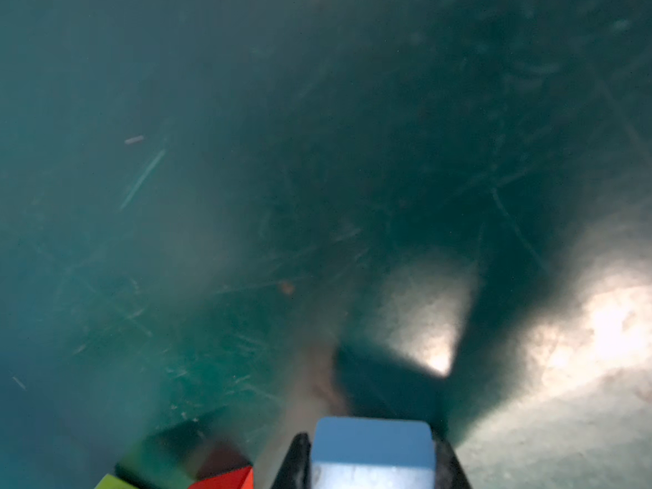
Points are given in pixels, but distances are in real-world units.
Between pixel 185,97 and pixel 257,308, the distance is 5cm.
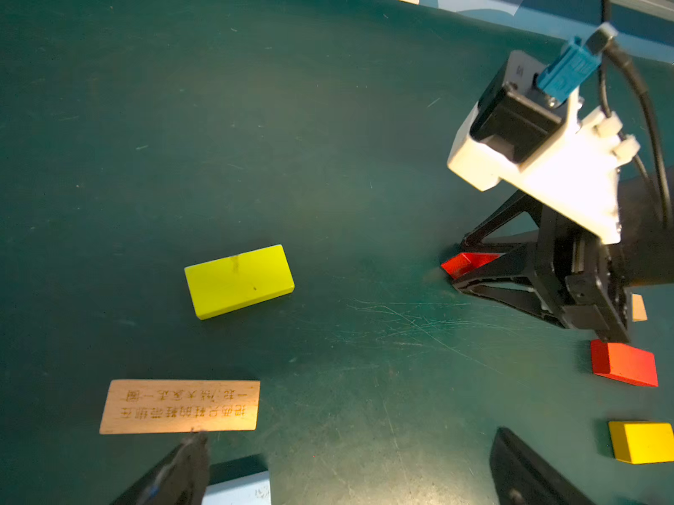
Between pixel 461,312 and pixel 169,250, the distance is 21cm.
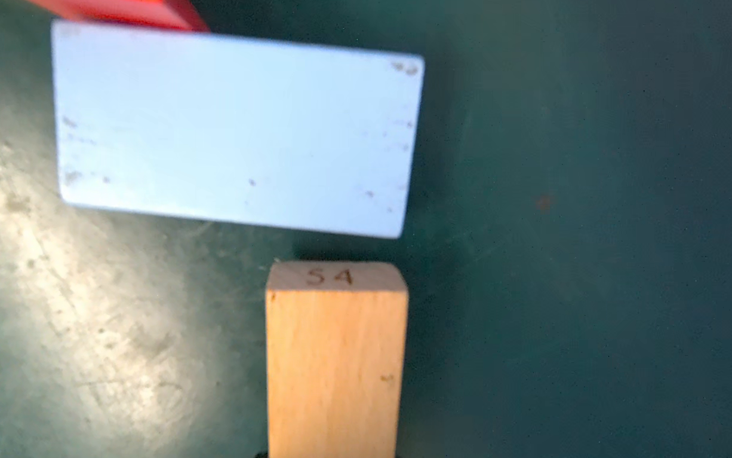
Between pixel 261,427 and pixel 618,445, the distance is 9cm.
